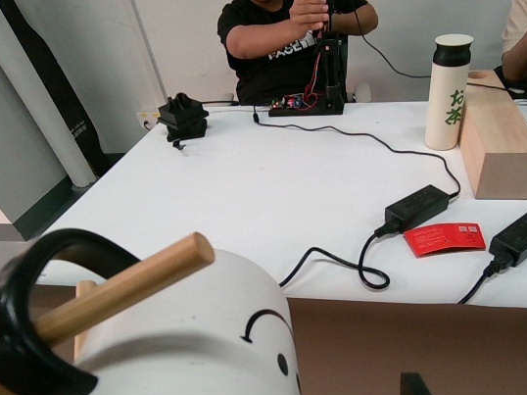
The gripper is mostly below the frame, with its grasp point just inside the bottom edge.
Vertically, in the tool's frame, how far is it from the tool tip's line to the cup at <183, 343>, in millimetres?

34 millimeters up.

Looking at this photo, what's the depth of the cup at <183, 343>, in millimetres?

117 millimeters.

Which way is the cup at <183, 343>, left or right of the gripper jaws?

Left.

